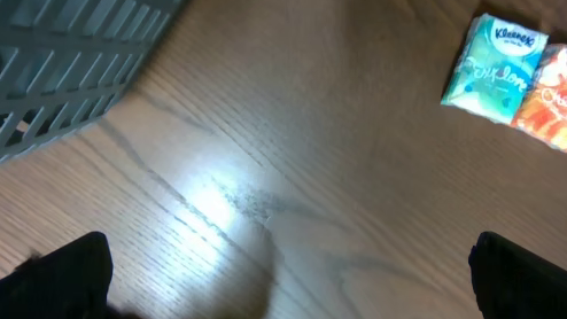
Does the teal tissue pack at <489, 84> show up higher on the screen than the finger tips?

Yes

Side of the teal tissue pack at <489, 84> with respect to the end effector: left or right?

Right

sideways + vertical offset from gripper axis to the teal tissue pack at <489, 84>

Right 0.155 metres / down 0.026 metres

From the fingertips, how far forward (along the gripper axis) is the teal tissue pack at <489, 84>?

Approximately 0.198 metres

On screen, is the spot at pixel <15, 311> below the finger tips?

Yes

